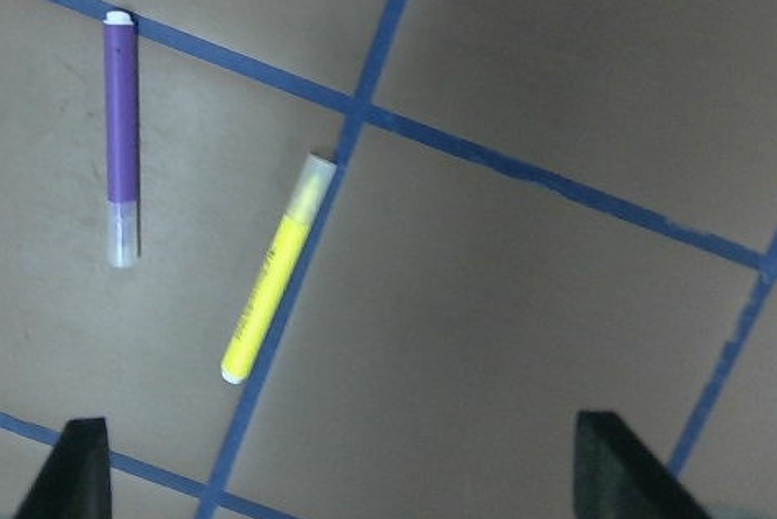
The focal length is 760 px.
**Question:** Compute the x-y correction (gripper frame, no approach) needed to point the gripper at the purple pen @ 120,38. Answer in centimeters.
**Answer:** 9.4 centimeters left and 9.2 centimeters up

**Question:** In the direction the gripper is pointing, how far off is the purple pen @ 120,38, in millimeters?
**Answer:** about 240 millimeters

